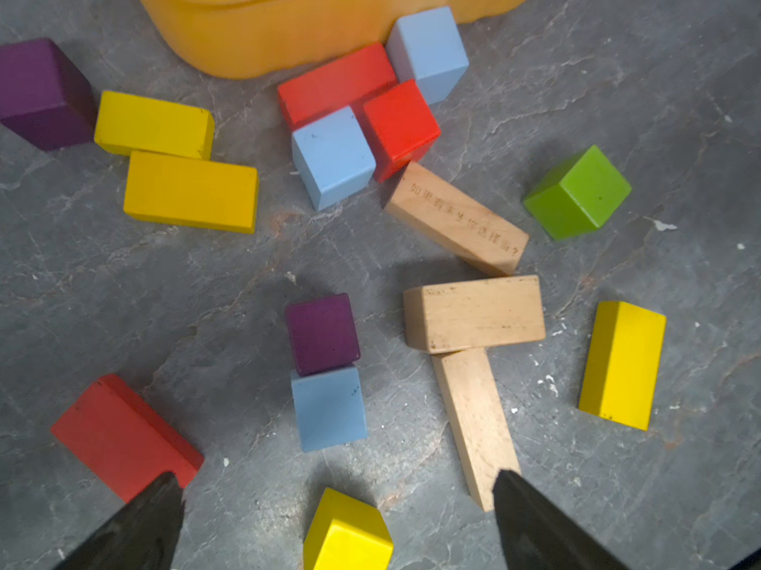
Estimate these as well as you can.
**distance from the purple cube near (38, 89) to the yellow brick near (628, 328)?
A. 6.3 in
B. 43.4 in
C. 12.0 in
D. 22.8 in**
C. 12.0 in

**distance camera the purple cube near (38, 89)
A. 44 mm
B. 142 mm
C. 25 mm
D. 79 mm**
B. 142 mm

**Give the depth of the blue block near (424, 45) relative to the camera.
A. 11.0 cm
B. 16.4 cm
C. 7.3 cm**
B. 16.4 cm

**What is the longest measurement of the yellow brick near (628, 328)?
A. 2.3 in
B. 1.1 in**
A. 2.3 in

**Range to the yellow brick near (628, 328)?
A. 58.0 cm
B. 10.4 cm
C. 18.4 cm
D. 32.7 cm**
C. 18.4 cm

